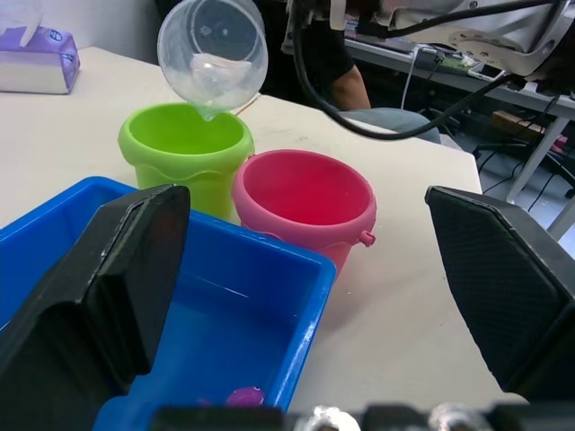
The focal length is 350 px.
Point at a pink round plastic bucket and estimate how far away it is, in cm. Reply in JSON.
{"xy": [302, 197], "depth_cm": 32.6}
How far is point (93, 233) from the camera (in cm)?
6.5
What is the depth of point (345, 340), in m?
0.269
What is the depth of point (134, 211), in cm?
7.0
